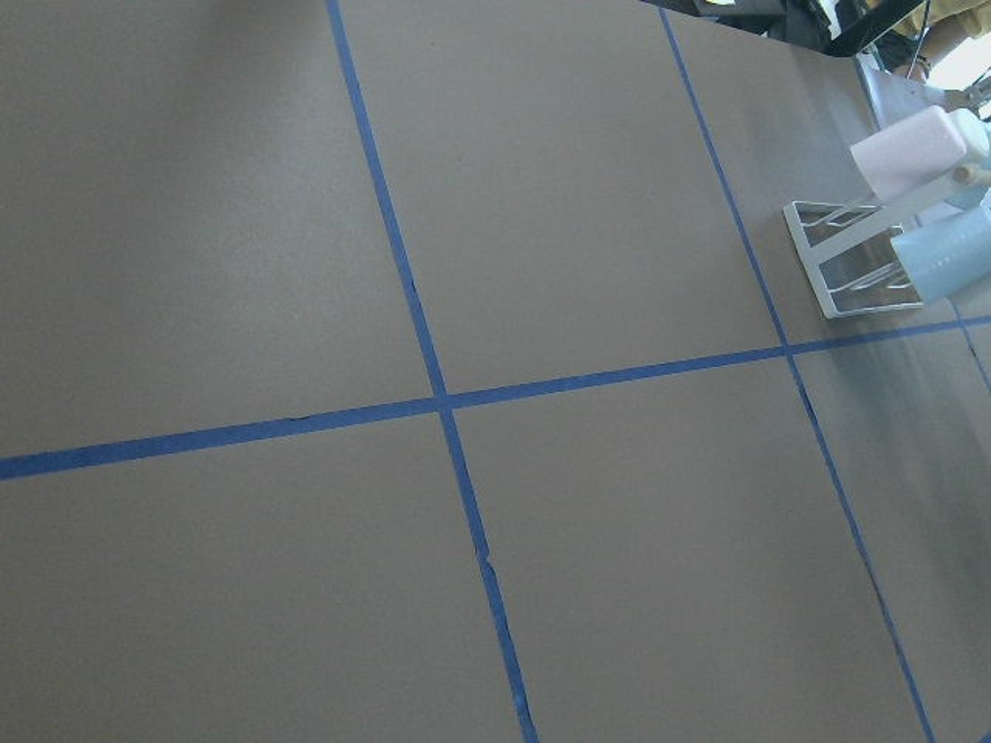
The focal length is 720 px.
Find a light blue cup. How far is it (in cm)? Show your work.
Position in the image: (945, 256)
Edges: (939, 222), (963, 285)
Size in the image = √((963 - 939)² + (285 - 222)²) = 67 px
Actual size ≈ 6.4 cm
Distance = focal length × actual size / size in the image = 720 × 6.4 / 67 = 68.8 cm
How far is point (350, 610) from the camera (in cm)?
39.2
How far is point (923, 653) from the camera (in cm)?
65.5
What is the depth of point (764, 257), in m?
0.73
